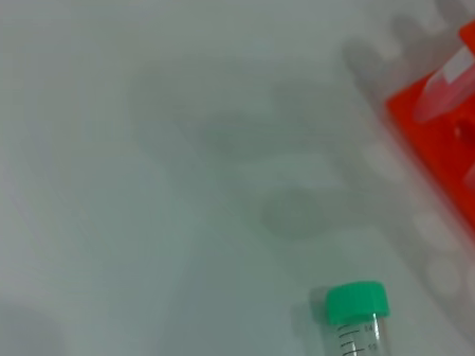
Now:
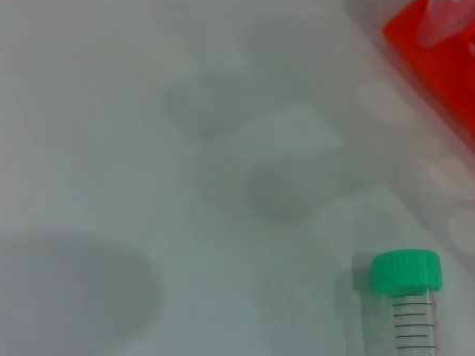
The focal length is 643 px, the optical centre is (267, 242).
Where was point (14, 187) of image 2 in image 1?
[73, 174]
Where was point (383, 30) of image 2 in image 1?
[386, 103]
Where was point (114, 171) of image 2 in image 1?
[156, 176]
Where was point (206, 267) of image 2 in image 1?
[223, 268]
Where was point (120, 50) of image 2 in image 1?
[172, 82]
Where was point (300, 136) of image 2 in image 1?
[311, 175]
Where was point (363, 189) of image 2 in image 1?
[359, 227]
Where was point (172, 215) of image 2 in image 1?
[200, 220]
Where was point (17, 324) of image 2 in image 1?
[60, 287]
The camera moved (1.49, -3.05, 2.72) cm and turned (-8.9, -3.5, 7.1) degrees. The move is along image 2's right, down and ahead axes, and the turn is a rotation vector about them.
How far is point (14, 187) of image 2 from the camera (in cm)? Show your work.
In image 1: (73, 174)
Lens distortion: small
Corrected for the turn = (73, 174) rotated by (8.9, 3.5, -7.1) degrees = (98, 95)
Parallax in y = 95 - 187 = -92 px
Pixels from centre = 95 - 242 = -147 px
Depth = (focal length · move down - pixels from centre · move ahead) / parallax = (643 · (-3.05) - (-147) · 2.72) / (-92) = (-1961.15 - (-399.84)) / (-92) = -1561.31 / (-92) = 17.0 cm
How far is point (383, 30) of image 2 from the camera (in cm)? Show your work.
In image 1: (386, 103)
Lens distortion: small
Corrected for the turn = (386, 103) rotated by (8.9, 3.5, -7.1) degrees = (408, -26)
Parallax in y = -26 - 30 = -56 px
Pixels from centre = -26 - 242 = -268 px
Depth = (focal length · move down - pixels from centre · move ahead) / parallax = (643 · (-3.05) - (-268) · 2.72) / (-56) = (-1961.15 - (-728.96)) / (-56) = -1232.19 / (-56) = 22.0 cm
